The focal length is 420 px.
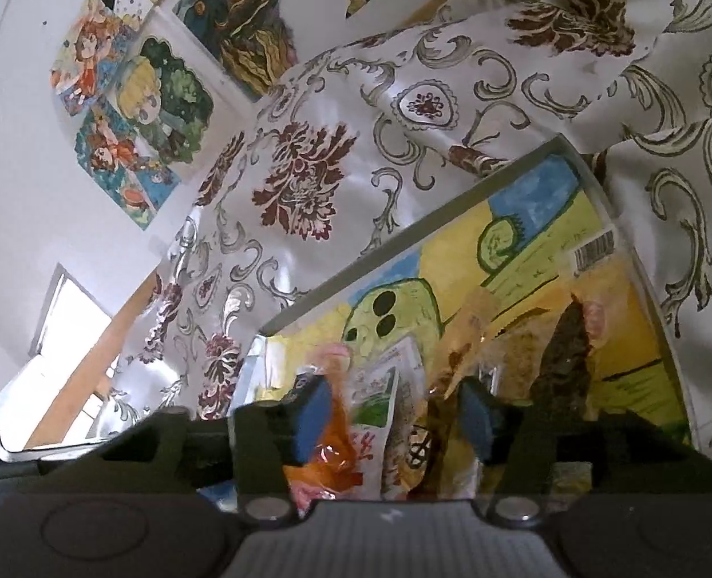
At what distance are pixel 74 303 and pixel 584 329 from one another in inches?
72.51

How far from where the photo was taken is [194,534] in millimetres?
49

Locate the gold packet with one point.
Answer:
(446, 377)

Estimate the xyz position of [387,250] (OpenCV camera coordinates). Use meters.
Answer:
(0.026, -0.033, 0.359)

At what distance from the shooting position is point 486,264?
283mm

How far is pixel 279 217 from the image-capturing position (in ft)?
1.649

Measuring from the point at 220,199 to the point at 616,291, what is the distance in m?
0.588

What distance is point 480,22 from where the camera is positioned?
386 millimetres

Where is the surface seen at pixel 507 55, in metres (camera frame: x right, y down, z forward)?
(0.143, -0.227, 0.348)

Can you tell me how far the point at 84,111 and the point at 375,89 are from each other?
1046 mm

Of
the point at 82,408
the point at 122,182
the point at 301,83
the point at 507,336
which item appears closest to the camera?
the point at 507,336

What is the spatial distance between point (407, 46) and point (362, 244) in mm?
249

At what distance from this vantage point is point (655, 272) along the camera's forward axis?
0.574 ft

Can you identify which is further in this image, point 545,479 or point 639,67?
point 639,67

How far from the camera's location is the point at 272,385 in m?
0.411

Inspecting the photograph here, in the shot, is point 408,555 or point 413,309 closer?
point 408,555

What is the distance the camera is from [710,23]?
141 mm

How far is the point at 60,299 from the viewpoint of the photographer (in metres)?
1.499
